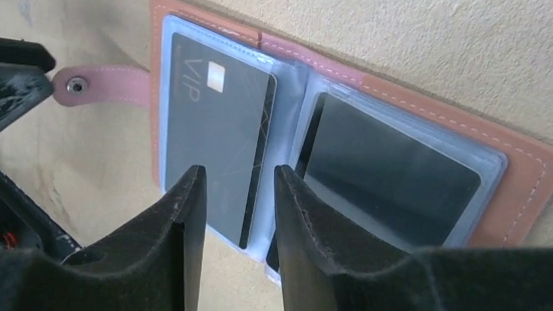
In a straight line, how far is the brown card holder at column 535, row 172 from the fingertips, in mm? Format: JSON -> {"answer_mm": 87}
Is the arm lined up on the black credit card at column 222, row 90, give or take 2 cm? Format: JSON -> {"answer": true}
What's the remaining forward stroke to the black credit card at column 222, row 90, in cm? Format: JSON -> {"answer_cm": 3.8}
